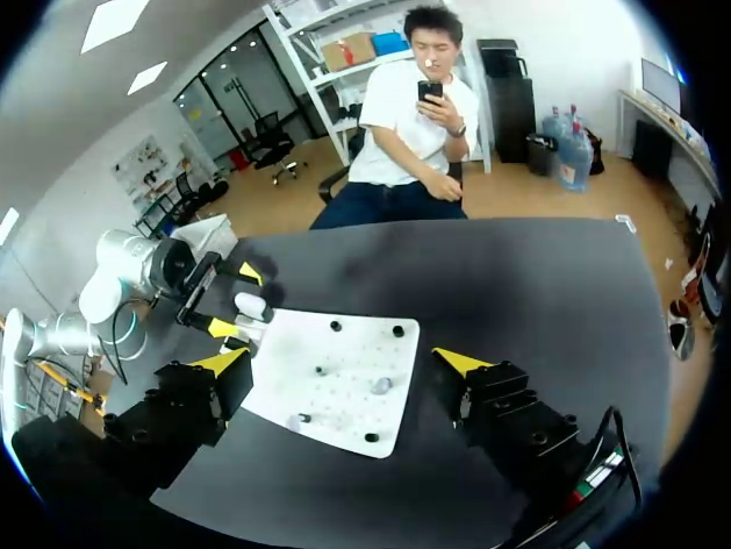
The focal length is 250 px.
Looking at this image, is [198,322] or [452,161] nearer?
[198,322]

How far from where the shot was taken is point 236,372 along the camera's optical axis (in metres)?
0.090

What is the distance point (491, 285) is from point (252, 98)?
15.157 ft

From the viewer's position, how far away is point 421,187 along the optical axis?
835mm

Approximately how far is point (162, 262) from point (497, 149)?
2.263m

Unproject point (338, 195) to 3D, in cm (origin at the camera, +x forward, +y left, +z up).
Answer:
(94.7, 10.5, 31.4)

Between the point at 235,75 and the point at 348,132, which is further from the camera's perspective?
the point at 235,75

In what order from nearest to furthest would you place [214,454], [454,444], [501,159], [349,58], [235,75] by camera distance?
[454,444], [214,454], [349,58], [501,159], [235,75]

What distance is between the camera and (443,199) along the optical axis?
2.517 ft

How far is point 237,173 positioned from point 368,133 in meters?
4.272

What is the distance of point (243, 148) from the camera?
3948 mm

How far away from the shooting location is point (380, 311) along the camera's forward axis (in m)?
0.311

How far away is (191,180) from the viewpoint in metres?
3.807

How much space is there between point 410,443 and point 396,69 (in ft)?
3.535

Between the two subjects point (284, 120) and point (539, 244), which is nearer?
point (539, 244)

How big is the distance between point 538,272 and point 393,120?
2.567 ft

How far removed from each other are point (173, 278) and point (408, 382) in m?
0.340

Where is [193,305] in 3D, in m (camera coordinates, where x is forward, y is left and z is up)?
(0.302, 0.256, -0.049)

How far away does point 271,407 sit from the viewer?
258mm

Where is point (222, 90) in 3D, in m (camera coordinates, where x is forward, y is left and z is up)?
(2.941, 2.525, 3.346)

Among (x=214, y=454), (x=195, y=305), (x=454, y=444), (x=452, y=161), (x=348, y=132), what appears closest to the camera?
(x=454, y=444)

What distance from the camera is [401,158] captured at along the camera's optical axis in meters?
0.802

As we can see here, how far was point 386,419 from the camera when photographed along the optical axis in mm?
217
